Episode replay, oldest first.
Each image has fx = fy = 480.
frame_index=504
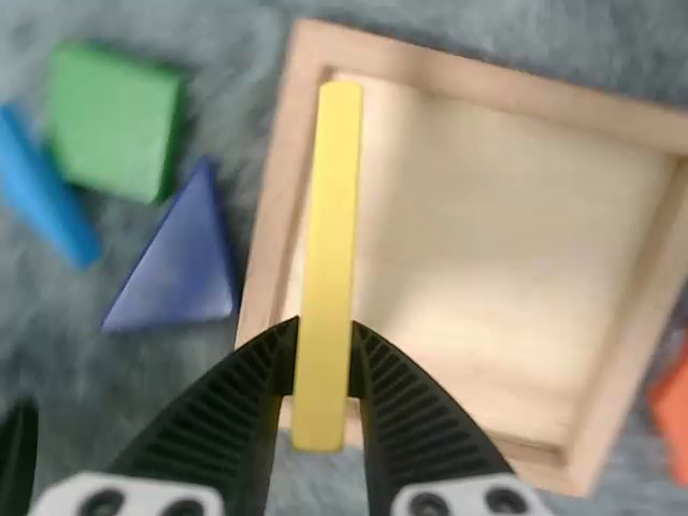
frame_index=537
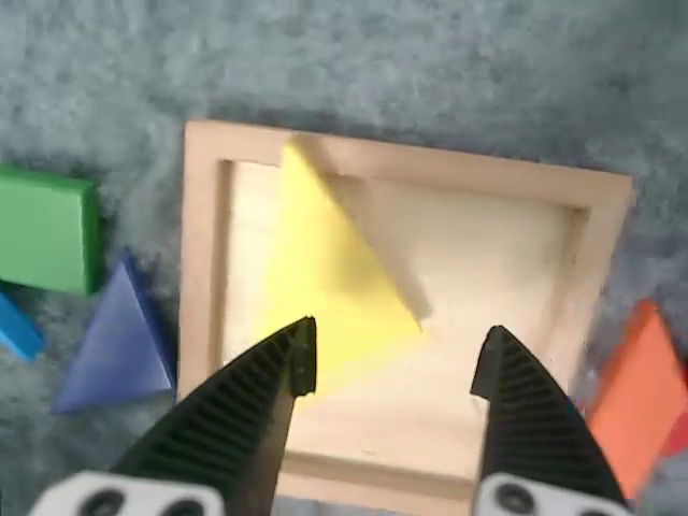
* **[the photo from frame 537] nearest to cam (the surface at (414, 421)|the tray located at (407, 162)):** the tray located at (407, 162)
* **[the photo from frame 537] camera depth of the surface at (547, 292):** 5.7 inches
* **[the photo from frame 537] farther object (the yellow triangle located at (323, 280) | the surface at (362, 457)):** the surface at (362, 457)
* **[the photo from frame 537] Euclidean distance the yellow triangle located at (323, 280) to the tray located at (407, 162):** 1.7 inches
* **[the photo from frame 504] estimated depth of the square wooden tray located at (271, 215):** 5.8 inches
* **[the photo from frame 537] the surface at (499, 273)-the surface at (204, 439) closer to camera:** the surface at (204, 439)
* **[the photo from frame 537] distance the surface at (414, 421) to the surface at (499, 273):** 2.3 inches
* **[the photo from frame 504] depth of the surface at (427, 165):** 5.6 inches
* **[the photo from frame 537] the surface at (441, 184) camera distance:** 5.4 inches
